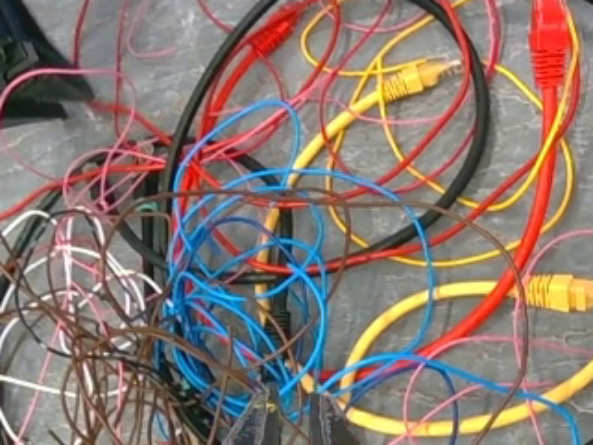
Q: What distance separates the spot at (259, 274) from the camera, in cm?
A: I'd say 34.7 cm.
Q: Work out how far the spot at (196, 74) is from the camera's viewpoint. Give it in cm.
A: I'd estimate 44.6 cm.
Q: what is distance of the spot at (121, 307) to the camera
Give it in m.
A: 0.387 m, roughly.
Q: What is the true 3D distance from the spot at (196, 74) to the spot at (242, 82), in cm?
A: My estimate is 3.7 cm.
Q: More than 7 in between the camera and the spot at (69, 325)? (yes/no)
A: yes
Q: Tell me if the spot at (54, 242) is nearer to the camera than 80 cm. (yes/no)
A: yes
